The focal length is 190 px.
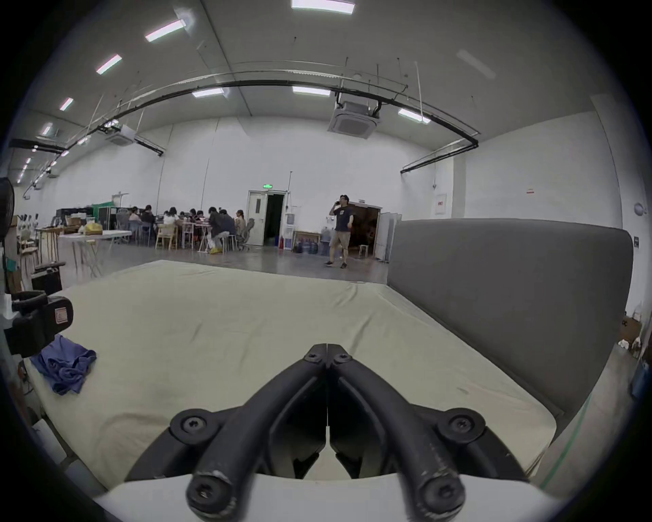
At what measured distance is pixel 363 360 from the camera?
1.746ft

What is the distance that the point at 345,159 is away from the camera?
6790mm

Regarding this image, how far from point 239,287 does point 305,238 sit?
5820mm

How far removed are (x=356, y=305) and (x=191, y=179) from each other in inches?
326.36

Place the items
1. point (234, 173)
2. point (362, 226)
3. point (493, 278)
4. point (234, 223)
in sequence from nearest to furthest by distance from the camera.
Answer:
point (493, 278)
point (234, 223)
point (234, 173)
point (362, 226)

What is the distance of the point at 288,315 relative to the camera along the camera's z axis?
2.535 ft

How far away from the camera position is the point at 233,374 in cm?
39.0

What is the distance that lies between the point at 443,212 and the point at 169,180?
11456 millimetres

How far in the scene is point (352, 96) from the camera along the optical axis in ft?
14.708

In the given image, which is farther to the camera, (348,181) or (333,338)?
(348,181)

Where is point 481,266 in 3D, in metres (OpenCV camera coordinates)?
(0.594, 0.020, 0.586)

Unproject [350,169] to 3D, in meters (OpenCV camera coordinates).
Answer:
(0.936, -3.519, 6.885)

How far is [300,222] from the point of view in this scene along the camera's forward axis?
7.023m

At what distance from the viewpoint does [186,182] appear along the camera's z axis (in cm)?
604.8

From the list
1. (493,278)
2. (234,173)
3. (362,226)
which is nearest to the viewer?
(493,278)

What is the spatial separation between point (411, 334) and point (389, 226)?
20.721 ft

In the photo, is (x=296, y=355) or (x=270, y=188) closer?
(x=296, y=355)

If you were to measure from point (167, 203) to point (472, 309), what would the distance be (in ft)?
30.874

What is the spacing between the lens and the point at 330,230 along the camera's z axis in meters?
6.894

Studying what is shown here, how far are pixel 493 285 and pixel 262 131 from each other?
8.206 metres

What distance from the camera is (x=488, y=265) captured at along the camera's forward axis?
1.807 ft

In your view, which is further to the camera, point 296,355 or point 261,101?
point 261,101

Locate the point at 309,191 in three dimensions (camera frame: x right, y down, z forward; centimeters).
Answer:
(-59.9, -258.4, 686.5)
